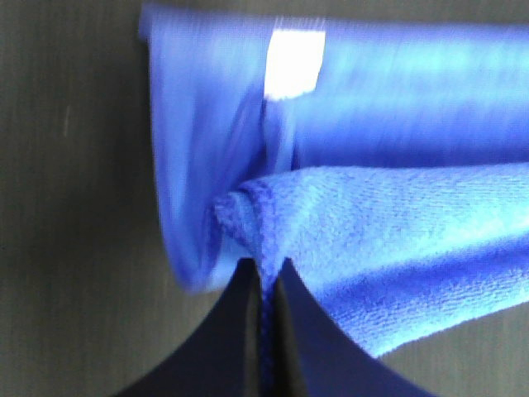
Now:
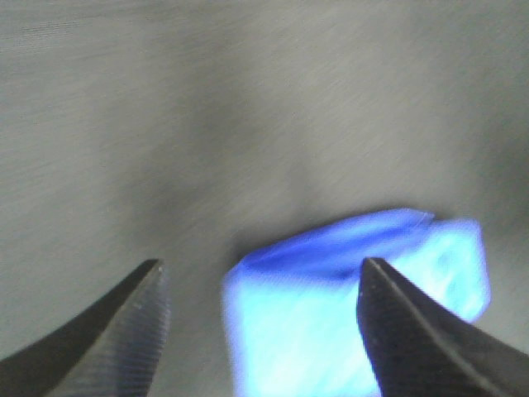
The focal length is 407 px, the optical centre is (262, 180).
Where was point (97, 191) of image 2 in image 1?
out of view
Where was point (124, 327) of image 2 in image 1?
on the gripper
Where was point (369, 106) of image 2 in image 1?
out of view
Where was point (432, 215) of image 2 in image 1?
out of view
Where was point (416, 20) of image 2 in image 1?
out of view
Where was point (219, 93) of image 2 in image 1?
out of view
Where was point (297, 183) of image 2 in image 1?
out of view
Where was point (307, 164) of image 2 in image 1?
out of view
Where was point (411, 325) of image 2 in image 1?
on the gripper
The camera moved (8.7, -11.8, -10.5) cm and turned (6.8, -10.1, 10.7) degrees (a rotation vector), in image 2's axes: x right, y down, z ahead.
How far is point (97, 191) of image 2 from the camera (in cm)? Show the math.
In image 1: out of view, so can't triangulate
Depth by eye ≈ 28.9 cm
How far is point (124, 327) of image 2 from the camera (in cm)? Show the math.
In image 1: it moves with the camera, so can't triangulate
Depth by eye ≈ 8.5 cm
